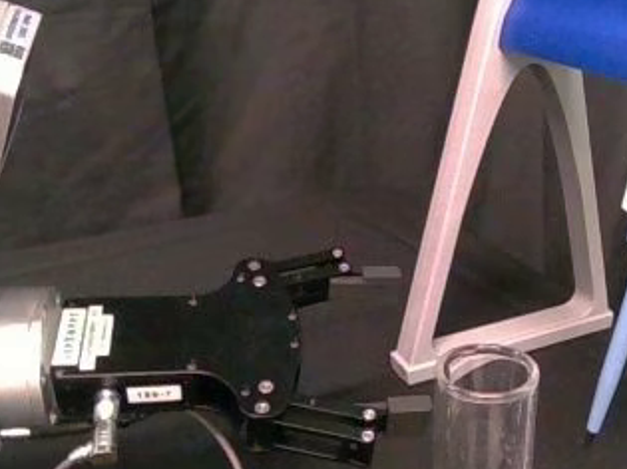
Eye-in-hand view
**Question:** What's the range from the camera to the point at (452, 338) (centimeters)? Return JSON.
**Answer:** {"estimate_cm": 53.1}

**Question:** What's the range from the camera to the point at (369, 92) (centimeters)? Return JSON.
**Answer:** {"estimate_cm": 80.3}

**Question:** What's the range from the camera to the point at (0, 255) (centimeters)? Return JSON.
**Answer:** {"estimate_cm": 73.3}

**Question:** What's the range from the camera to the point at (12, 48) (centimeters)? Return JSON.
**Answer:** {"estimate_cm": 23.3}

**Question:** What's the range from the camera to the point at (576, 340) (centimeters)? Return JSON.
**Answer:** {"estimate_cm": 54.2}

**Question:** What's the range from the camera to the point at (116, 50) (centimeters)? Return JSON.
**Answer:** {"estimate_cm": 71.0}

